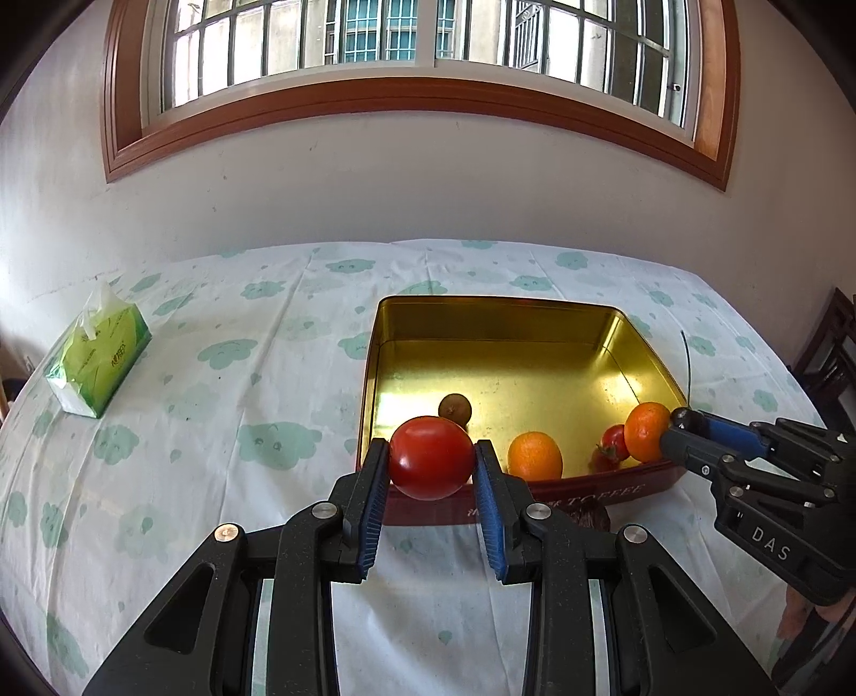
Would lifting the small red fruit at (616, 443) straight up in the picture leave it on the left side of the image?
No
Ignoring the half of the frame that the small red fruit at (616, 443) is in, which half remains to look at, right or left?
Left
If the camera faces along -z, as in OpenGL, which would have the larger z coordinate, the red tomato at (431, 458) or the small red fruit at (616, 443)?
The red tomato
